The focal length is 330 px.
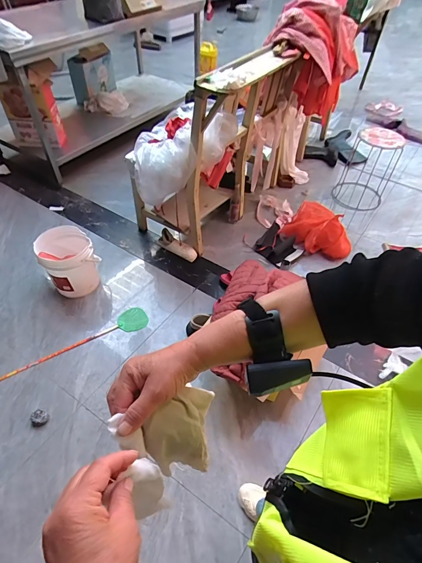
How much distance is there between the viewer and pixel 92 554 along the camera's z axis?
0.650 ft

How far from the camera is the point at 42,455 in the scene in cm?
111.6

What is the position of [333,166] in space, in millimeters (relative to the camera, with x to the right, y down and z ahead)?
(900, -826, 2563)

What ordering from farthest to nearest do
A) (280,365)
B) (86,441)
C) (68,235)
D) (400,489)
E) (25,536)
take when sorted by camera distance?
(68,235), (86,441), (25,536), (280,365), (400,489)

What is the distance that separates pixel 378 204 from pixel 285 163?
68.5 centimetres

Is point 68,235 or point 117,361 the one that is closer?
point 117,361

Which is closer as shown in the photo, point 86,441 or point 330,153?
point 86,441

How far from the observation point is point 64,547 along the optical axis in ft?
0.659

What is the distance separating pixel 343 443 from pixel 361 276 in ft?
0.564

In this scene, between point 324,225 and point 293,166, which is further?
point 293,166

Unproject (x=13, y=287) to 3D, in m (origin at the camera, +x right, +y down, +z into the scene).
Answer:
(-1.018, 0.042, 1.666)

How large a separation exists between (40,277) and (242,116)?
53.25 inches

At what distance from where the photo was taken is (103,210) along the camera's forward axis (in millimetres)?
2189

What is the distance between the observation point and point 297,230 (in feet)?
6.659

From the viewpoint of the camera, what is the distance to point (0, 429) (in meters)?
1.163

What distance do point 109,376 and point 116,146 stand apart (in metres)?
2.013

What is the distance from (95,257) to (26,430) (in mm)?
853

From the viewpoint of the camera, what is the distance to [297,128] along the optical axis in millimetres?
2293

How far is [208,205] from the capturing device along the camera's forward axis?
78.60 inches

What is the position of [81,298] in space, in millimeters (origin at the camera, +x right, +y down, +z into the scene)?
(-654, 94, 1633)

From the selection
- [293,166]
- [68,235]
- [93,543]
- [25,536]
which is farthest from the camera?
[293,166]

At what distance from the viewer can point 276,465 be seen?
1.131 meters

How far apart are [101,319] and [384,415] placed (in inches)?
59.12
